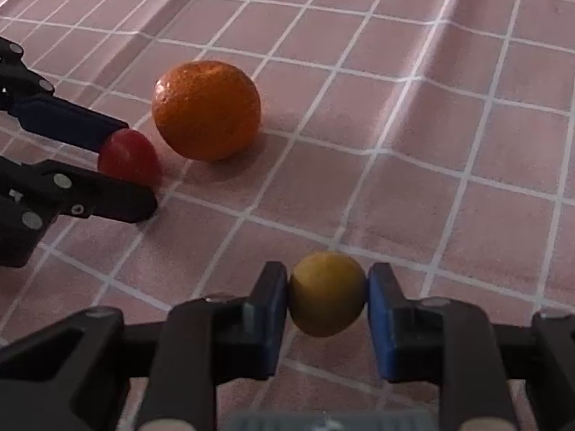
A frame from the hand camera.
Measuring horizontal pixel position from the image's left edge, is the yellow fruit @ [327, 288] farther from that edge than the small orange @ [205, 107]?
yes
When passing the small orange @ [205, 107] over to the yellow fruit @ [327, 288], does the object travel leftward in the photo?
no
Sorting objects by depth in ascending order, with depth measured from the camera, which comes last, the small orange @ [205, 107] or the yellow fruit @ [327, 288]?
the small orange
